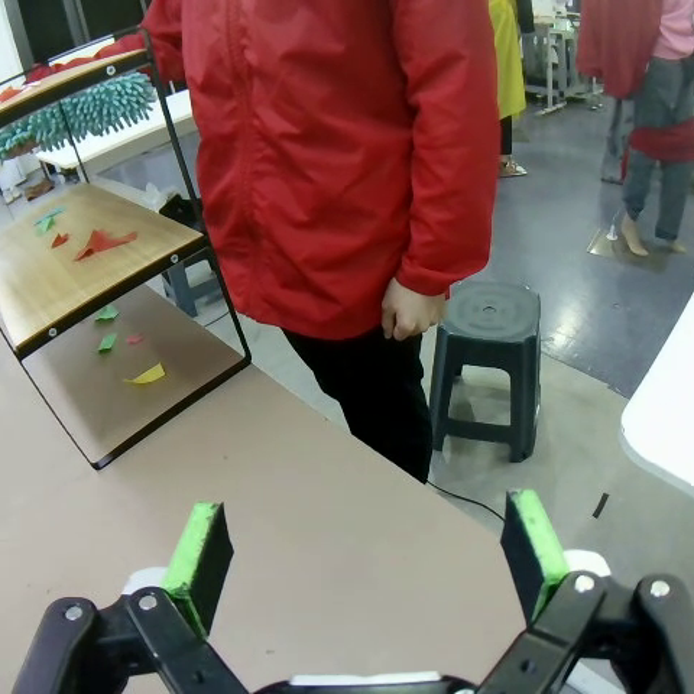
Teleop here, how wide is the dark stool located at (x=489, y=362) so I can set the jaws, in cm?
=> 28.2 cm
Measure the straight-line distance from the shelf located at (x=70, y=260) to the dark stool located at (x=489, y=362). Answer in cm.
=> 103.8 cm
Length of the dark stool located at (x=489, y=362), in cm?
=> 43.7 cm
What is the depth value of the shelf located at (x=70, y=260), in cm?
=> 48.8 cm
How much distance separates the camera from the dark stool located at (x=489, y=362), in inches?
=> 50.6 in
